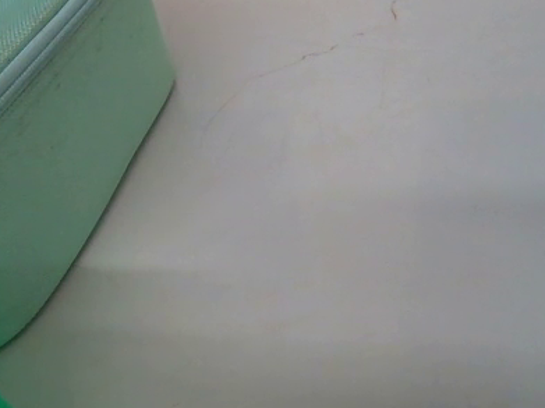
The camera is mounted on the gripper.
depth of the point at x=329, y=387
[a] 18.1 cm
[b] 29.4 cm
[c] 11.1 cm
a
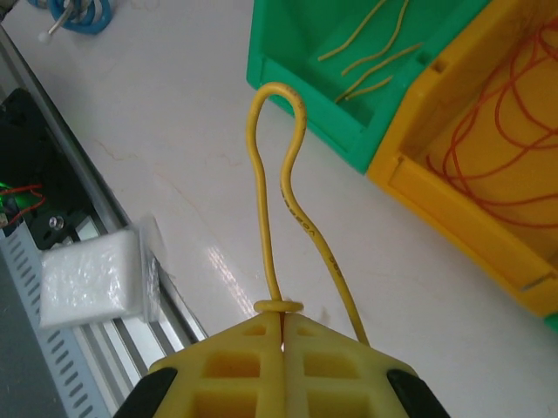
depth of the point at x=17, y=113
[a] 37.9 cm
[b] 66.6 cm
a
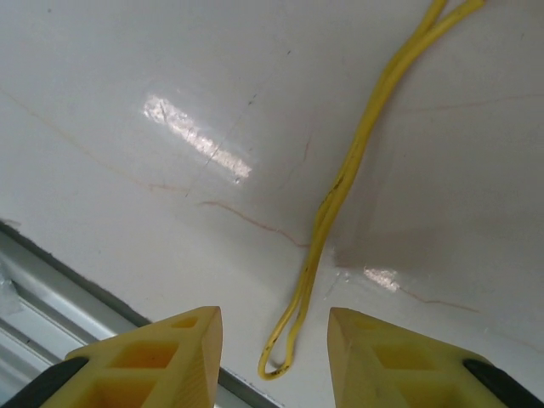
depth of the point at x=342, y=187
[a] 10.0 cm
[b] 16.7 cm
a
